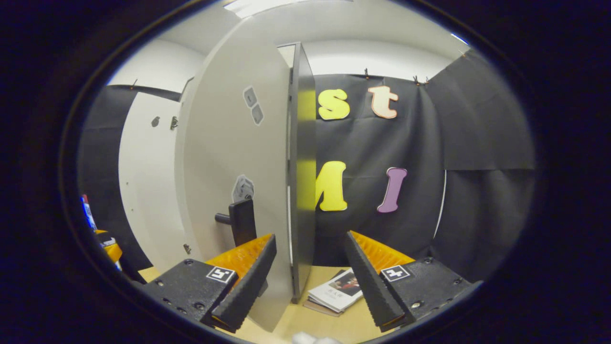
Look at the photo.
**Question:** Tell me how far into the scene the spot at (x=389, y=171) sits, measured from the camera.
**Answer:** 76.3 cm.

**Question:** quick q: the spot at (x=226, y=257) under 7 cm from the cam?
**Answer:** No.

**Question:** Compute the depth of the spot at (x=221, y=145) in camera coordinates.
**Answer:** 14.0 cm.

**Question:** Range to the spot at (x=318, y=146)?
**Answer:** 85.6 cm.

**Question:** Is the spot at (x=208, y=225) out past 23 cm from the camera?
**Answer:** No.

